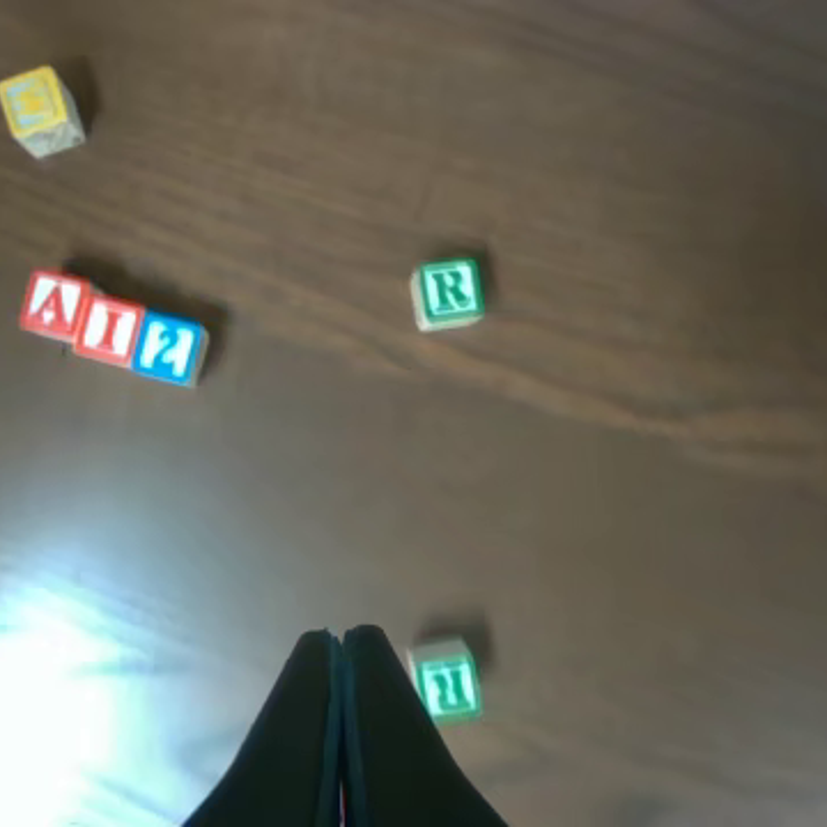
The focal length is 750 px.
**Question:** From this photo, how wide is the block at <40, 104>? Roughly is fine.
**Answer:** Something like 3 cm.

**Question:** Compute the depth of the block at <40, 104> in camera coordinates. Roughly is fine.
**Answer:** Around 38 cm.

